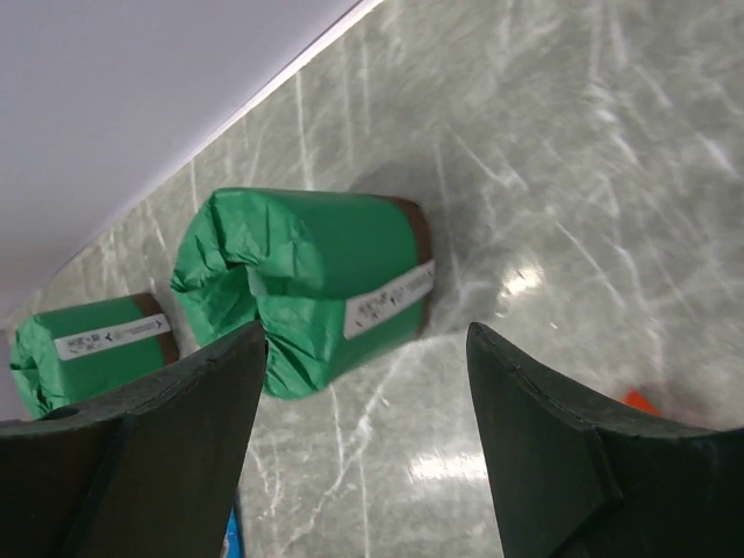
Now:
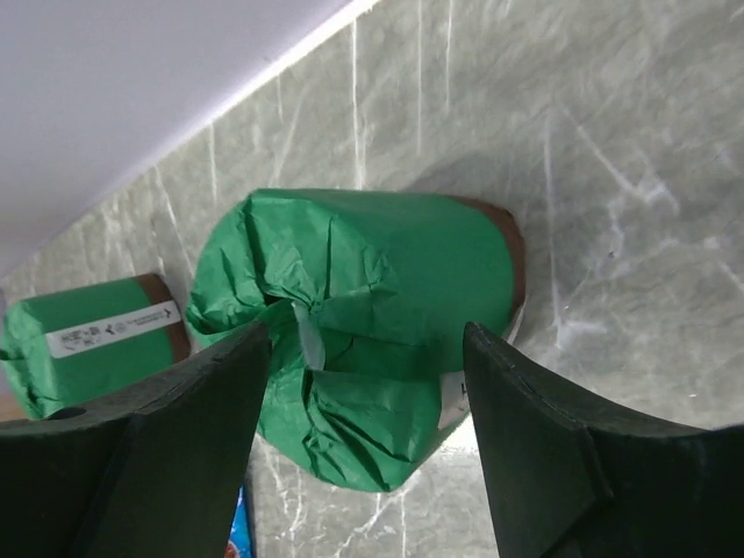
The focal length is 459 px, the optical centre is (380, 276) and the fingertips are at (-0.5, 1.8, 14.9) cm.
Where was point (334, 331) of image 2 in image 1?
[272, 278]
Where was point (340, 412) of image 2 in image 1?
[278, 332]
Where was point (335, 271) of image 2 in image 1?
[272, 236]
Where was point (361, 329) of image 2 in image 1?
[289, 273]
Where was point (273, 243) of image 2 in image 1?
[230, 223]
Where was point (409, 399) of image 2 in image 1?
[321, 313]
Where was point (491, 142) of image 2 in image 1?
[400, 153]
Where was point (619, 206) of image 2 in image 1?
[489, 190]
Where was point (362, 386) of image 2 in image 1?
[289, 307]
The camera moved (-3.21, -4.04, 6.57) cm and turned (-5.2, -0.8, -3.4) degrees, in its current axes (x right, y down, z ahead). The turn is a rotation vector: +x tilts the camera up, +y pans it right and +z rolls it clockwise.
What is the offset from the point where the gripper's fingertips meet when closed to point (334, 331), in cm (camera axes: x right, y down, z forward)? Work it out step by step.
In image 1: (272, 278)
Lens distortion: small
Corrected for the turn = (272, 278) rotated by (5.2, 0.8, 3.4) degrees = (280, 230)
Shift in y = 230 - 331 = -101 px
Pixels from centre = 230 - 276 = -46 px
Depth = (focal length * move down - pixels from centre * move ahead) / shift = (459 * (-4.04) - (-46) * 6.57) / (-101) = (-1854.36 - (-302.22)) / (-101) = -1552.14 / (-101) = 15.4 cm
Right of the camera = (x - centre x) * depth / focal length = (334 - 380) * 15.4 / 459 = -1.5 cm
Down from the camera = (y - centre y) * depth / focal length = (331 - 276) * 15.4 / 459 = 1.8 cm
Offset = (right, down, depth) - fingertips = (-1.5, 1.8, 15.4) - (-0.5, 1.8, 14.9) = (-1.0, 0.0, 0.5) cm
If I closed now, would that point be between the fingertips? yes
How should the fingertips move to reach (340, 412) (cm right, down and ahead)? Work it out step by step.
In image 1: (278, 332)
Lens distortion: small
Corrected for the turn = (278, 332) rotated by (5.2, 0.8, 3.4) degrees = (283, 284)
Shift in y = 284 - 412 = -128 px
Pixels from centre = 284 - 276 = 8 px
Depth = (focal length * move down - pixels from centre * move ahead) / shift = (459 * (-4.04) - 8 * 6.57) / (-128) = (-1854.36 - 52.56) / (-128) = -1906.92 / (-128) = 14.9 cm
Right of the camera = (x - centre x) * depth / focal length = (340 - 380) * 14.9 / 459 = -1.3 cm
Down from the camera = (y - centre y) * depth / focal length = (412 - 276) * 14.9 / 459 = 4.4 cm
Offset = (right, down, depth) - fingertips = (-1.3, 4.4, 14.9) - (-0.5, 1.8, 14.9) = (-0.8, 2.6, 0.0) cm
If I closed now, would that point be between the fingertips? maybe
